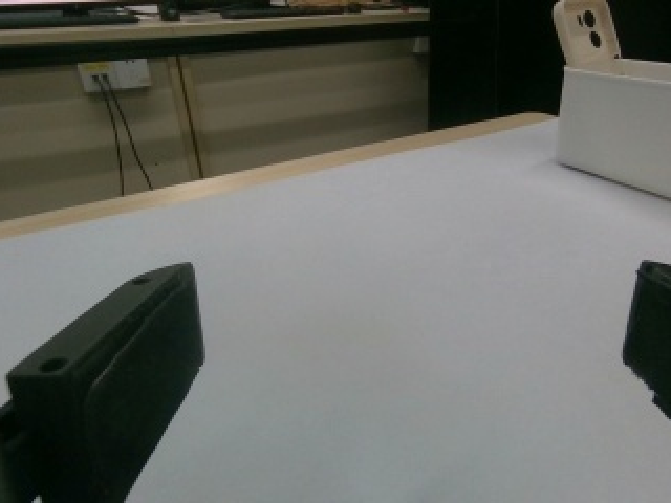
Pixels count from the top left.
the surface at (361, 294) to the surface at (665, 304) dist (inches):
8
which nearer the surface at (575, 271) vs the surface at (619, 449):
surface at (619, 449)
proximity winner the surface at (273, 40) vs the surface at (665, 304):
surface at (665, 304)
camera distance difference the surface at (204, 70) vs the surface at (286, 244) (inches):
42
